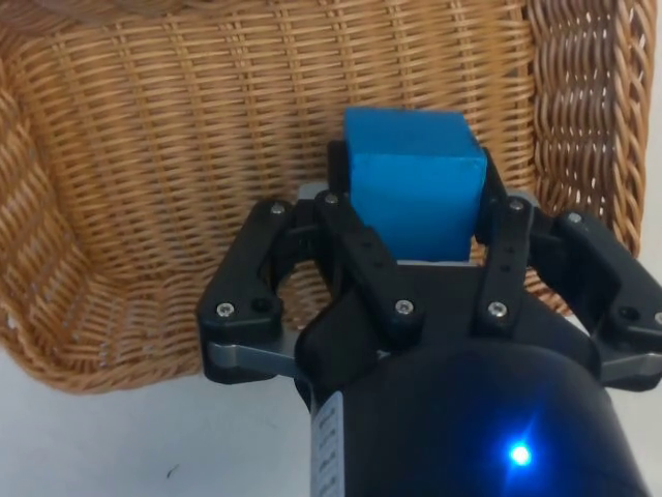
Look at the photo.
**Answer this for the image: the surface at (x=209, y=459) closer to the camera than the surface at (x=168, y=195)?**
No

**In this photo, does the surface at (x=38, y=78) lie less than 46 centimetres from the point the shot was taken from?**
Yes

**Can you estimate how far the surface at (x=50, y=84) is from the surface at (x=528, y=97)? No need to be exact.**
Approx. 22 centimetres

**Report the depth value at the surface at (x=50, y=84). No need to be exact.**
Approx. 29 centimetres

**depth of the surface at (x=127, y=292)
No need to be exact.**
Approx. 34 centimetres

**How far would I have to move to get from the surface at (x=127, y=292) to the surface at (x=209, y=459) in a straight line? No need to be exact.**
Approx. 15 centimetres

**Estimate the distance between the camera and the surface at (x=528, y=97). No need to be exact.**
Approx. 31 centimetres

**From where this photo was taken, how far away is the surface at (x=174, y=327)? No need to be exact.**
Approx. 32 centimetres

